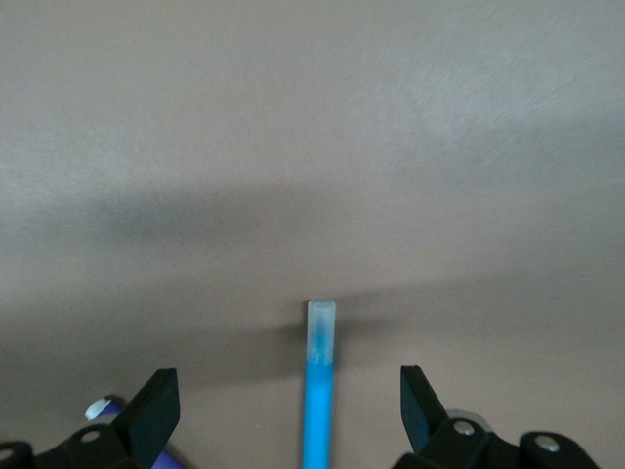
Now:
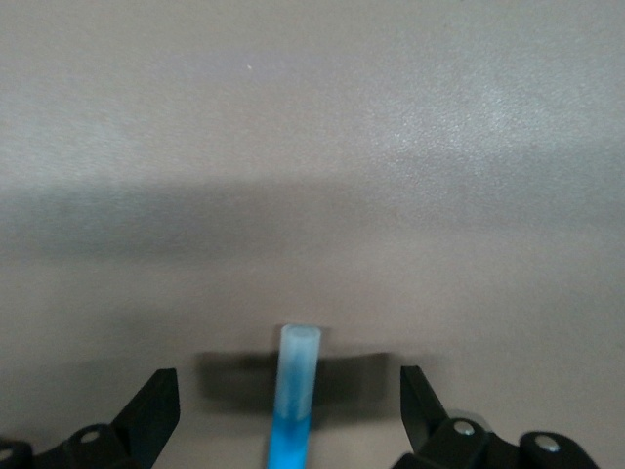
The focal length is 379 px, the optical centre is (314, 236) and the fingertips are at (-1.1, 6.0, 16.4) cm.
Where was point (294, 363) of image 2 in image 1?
[318, 327]
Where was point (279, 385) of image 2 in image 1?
[309, 344]
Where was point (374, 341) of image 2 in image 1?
[383, 308]
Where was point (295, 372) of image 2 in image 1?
[319, 334]
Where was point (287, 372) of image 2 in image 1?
[313, 334]
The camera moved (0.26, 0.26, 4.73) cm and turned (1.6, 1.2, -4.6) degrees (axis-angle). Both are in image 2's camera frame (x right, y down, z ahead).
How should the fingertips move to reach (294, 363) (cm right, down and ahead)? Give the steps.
In image 1: (318, 327)
Lens distortion: small
Without the rotation = (318, 327) rotated by (-1.6, -1.2, 4.6) degrees = (302, 338)
Parallax in y = 338 - 363 = -25 px
Pixels from centre = 338 - 236 = 102 px
Depth = (focal length · move down - pixels from centre · move ahead) / parallax = (379 · 0.26 - 102 · 4.73) / (-25) = (98.54 - 482.46) / (-25) = -383.92 / (-25) = 15.4 cm
Right of the camera = (x - centre x) · depth / focal length = (294 - 314) · 15.4 / 379 = -0.8 cm
Down from the camera = (y - centre y) · depth / focal length = (363 - 236) · 15.4 / 379 = 5.2 cm
From the fingertips = (right, down, depth) - fingertips = (-0.8, 5.2, 15.4) - (-1.1, 6.0, 16.4) = (0.3, -0.8, -1.0) cm
Would closing now pinch that exact spot? yes
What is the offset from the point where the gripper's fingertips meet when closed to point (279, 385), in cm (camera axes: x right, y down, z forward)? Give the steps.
In image 1: (309, 344)
Lens distortion: small
Without the rotation = (309, 344) rotated by (-1.6, -1.2, 4.6) degrees = (292, 355)
Parallax in y = 355 - 385 = -30 px
Pixels from centre = 355 - 236 = 119 px
Depth = (focal length · move down - pixels from centre · move ahead) / parallax = (379 · 0.26 - 119 · 4.73) / (-30) = (98.54 - 562.87) / (-30) = -464.33 / (-30) = 15.5 cm
Right of the camera = (x - centre x) · depth / focal length = (279 - 314) · 15.5 / 379 = -1.4 cm
Down from the camera = (y - centre y) · depth / focal length = (385 - 236) · 15.5 / 379 = 6.1 cm
From the fingertips = (right, down, depth) - fingertips = (-1.4, 6.1, 15.5) - (-1.1, 6.0, 16.4) = (-0.3, 0.1, -0.9) cm
Would closing now pinch that exact spot? yes
